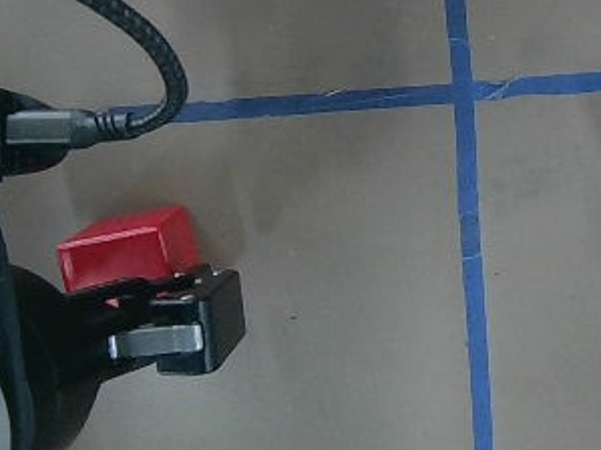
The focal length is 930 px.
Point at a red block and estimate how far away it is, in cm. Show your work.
Position in the image: (151, 246)
Endpoints: (62, 264), (194, 237)
Size in pixels = sqrt((194 - 62)**2 + (264 - 237)**2) = 135 px
True size ~ 6.2 cm
Depth = focal length * true size / size in pixels = 930 * 6.2 / 135 = 42.7 cm
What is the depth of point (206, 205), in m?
0.467
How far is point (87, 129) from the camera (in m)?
0.318
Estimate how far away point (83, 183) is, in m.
0.464
